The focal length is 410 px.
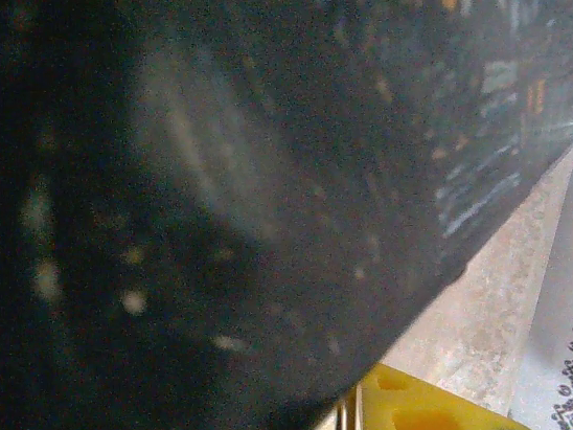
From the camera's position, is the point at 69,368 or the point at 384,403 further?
the point at 384,403

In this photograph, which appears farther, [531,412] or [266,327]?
[531,412]

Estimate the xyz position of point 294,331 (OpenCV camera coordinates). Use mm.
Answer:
(1, 17, 60)

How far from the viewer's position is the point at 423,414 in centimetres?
7.0

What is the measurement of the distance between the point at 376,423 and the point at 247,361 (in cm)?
2.4

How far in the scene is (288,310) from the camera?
0.194 feet

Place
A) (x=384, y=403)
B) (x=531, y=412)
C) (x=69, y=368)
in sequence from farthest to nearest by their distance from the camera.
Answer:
(x=531, y=412) > (x=384, y=403) > (x=69, y=368)

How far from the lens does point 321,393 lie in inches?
2.51

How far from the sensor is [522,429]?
62 mm

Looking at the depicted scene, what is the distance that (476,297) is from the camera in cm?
32.3

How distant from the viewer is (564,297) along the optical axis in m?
0.563

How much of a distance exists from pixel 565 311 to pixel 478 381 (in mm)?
281

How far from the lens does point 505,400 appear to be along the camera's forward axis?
1.532 ft

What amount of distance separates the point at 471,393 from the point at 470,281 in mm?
123

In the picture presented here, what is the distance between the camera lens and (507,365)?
17.65 inches

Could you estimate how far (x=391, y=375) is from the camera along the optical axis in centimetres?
8.1

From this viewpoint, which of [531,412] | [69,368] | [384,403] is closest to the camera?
[69,368]

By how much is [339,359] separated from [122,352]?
3.3cm

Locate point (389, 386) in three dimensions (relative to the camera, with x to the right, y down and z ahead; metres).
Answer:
(0.020, 0.033, 0.077)

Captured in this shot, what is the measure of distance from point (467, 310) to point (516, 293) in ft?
0.479

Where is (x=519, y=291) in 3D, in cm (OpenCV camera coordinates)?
(25.0, 8.2, 43.2)

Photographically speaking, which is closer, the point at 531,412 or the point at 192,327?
the point at 192,327

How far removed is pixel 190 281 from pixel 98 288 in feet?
0.035
